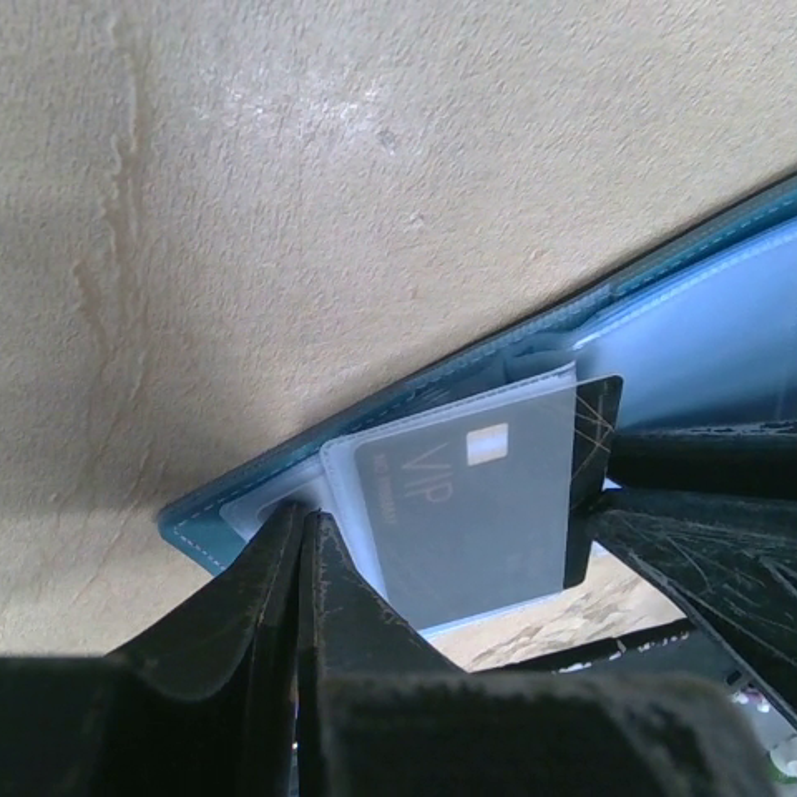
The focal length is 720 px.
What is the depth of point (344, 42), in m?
0.089
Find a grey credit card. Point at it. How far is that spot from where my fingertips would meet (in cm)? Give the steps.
Where the fingertips would meet: at (303, 522), depth ~ 14.8 cm
Grey credit card: at (464, 477), depth ~ 15.5 cm
Forward = object depth - fingertip depth = 15.5 - 14.8 = 0.7 cm
Right of the fingertips ~ 3.4 cm
Down from the fingertips ~ -0.9 cm
Total distance = sqrt(forward**2 + right**2 + down**2) = sqrt(0.7**2 + 3.4**2 + (-0.9)**2) = 3.6 cm
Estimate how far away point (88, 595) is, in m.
0.154
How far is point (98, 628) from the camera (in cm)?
16.5
